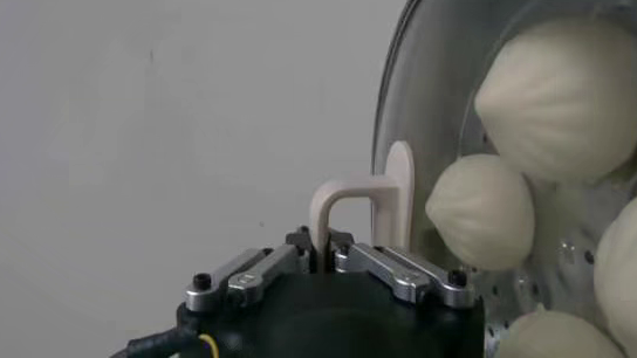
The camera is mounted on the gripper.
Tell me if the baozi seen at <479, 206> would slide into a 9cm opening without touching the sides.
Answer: Yes.
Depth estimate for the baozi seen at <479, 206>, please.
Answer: The baozi seen at <479, 206> is at a depth of 23.0cm.
